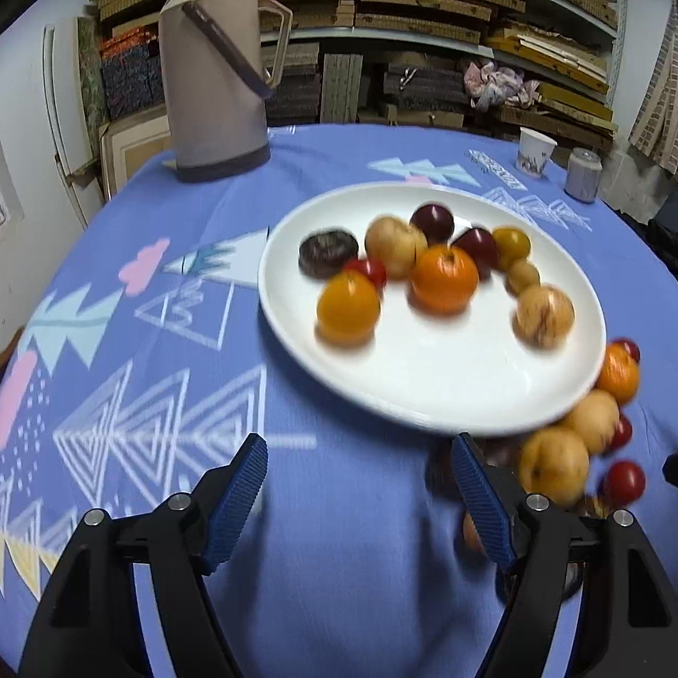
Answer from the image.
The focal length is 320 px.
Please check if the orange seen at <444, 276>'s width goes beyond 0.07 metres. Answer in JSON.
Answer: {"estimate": false}
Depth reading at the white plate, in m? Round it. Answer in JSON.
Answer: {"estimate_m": 0.19}
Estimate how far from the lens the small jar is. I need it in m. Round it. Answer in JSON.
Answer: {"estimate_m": 0.38}
